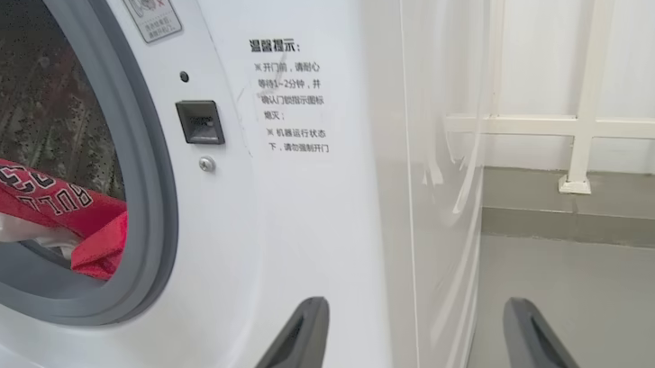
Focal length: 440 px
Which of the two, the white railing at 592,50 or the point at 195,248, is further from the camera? white railing at 592,50
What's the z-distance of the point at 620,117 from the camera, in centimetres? 100.2
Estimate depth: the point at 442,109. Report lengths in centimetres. 32.1
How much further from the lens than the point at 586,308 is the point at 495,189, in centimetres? 36.9
